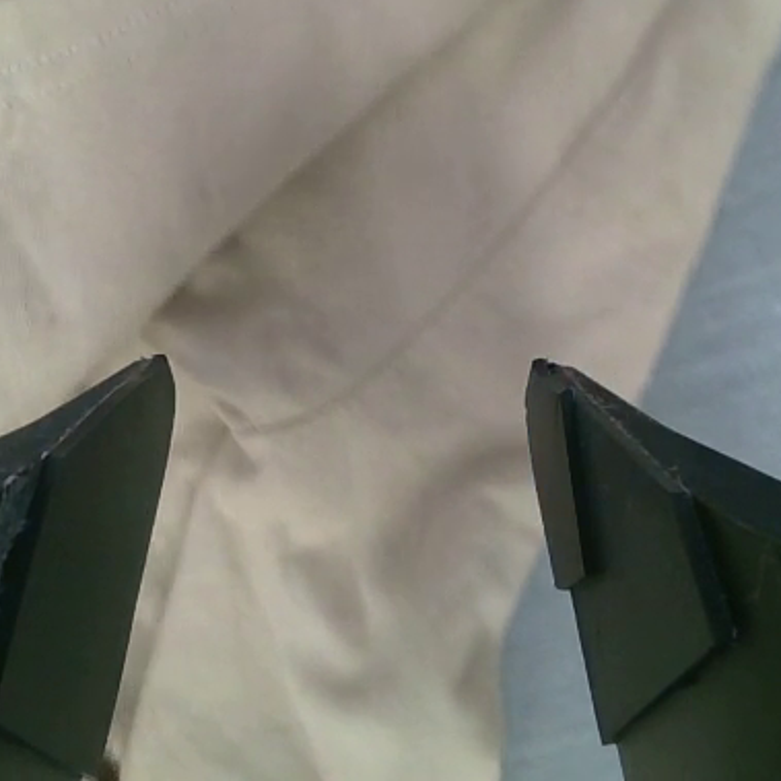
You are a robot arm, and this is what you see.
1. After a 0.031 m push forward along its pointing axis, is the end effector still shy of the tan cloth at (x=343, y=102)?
Yes
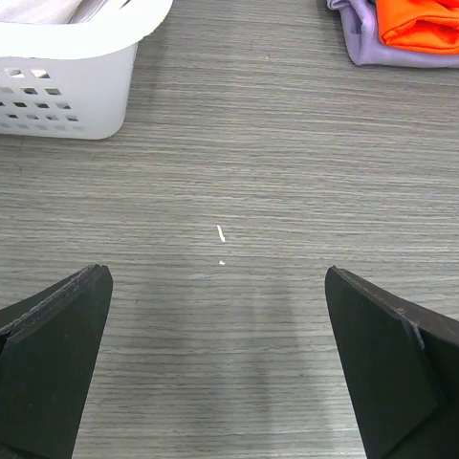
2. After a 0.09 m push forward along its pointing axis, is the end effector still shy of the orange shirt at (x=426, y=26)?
Yes
